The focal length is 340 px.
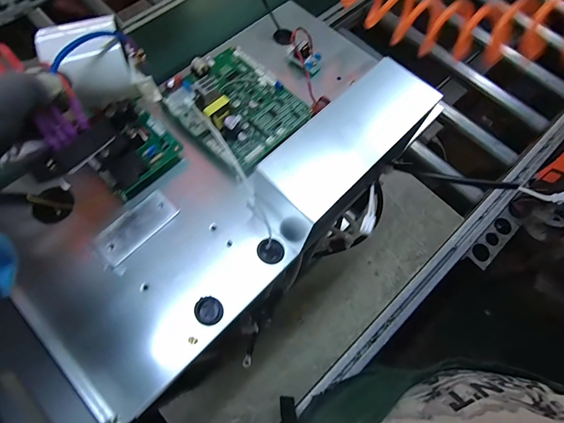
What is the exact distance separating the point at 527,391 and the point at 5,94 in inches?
15.36

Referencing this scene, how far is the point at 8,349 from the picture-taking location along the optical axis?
274 mm

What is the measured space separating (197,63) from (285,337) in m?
0.478

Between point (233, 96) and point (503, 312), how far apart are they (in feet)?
4.839

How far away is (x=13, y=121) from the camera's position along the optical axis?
22.1cm

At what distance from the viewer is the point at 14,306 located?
1.055ft

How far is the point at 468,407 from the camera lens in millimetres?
233

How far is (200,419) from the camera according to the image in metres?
0.596

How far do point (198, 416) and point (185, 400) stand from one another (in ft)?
0.114

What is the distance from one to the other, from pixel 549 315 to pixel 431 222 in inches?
37.25

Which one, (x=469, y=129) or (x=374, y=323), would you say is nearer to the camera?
(x=374, y=323)

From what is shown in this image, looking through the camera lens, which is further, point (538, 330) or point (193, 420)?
point (538, 330)

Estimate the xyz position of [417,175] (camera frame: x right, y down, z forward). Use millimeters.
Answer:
(317, -85, 816)

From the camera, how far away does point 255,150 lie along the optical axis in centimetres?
39.6

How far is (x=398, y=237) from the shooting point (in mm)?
736

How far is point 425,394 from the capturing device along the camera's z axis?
255 mm

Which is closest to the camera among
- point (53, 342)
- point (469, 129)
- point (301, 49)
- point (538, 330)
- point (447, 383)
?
point (447, 383)

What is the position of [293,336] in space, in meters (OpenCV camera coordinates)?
(0.021, 0.230, 0.638)

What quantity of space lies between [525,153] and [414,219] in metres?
0.360

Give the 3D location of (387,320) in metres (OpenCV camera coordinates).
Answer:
(0.208, 0.214, 0.685)

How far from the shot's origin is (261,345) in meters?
0.621

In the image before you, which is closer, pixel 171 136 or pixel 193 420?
pixel 171 136

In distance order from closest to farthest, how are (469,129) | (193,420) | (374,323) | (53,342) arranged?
(53,342)
(193,420)
(374,323)
(469,129)
